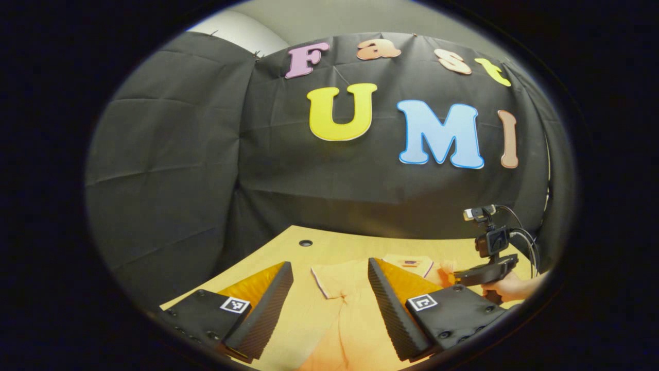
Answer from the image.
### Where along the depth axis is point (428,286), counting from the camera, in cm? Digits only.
8.2

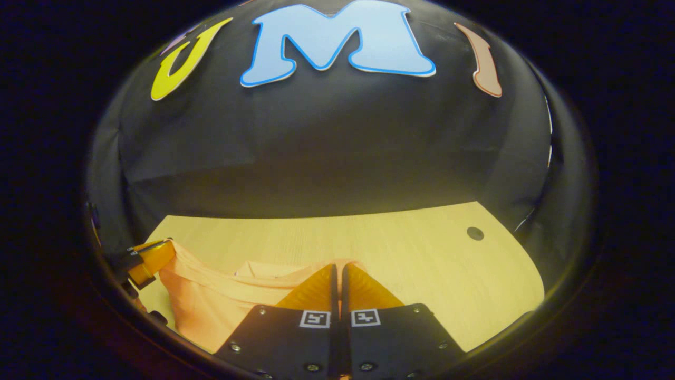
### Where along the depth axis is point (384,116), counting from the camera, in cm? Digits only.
26.1

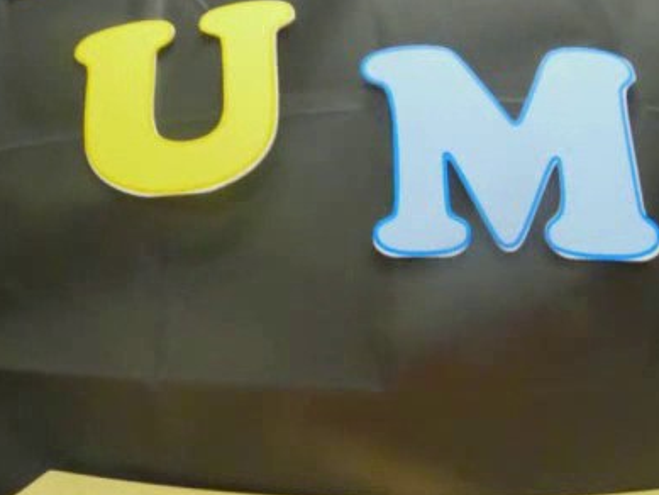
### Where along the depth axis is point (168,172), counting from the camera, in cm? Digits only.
77.7

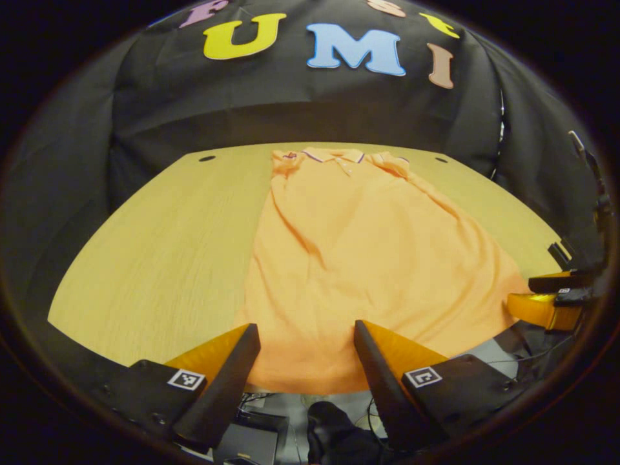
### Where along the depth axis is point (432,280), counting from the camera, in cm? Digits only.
20.3

